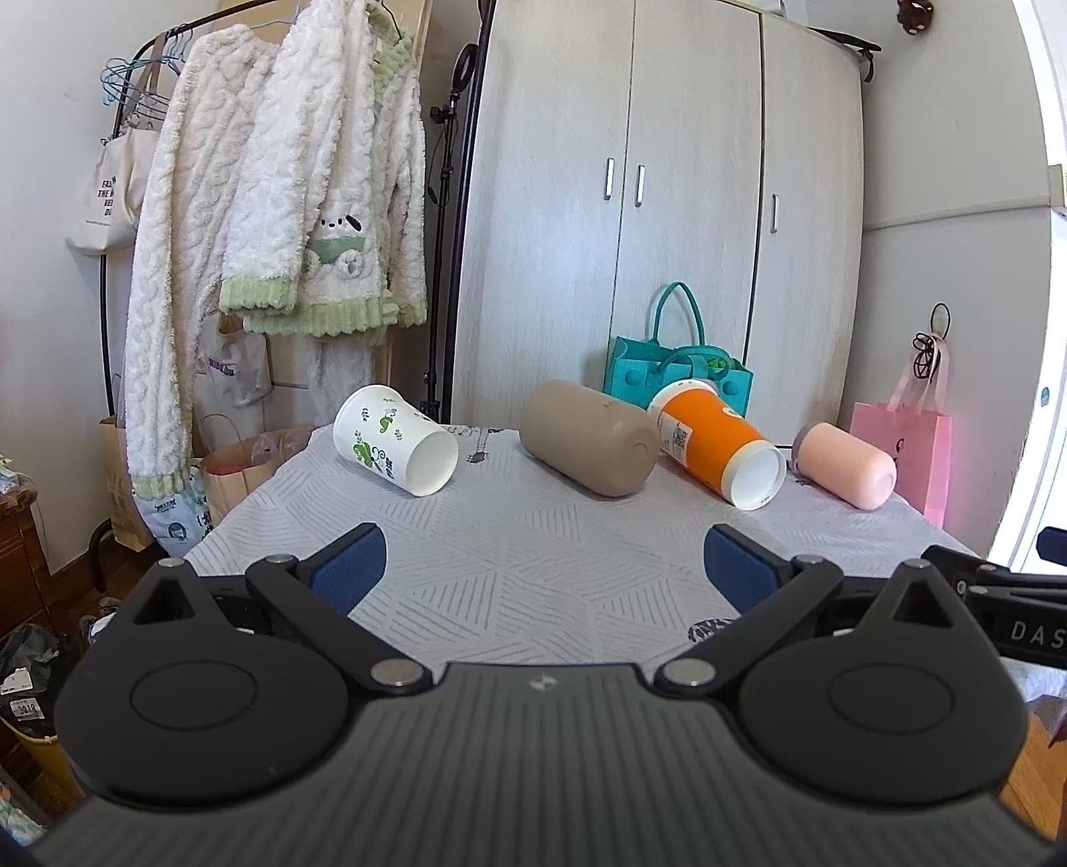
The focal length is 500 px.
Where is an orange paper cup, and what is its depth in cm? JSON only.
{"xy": [717, 443], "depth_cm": 39.9}
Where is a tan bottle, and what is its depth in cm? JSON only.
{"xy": [591, 437], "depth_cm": 37.5}
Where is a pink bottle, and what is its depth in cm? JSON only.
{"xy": [847, 463], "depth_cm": 41.0}
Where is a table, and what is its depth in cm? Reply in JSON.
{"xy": [533, 573], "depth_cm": 27.6}
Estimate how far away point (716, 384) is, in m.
0.94
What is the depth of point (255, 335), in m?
1.12
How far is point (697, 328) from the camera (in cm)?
111.0
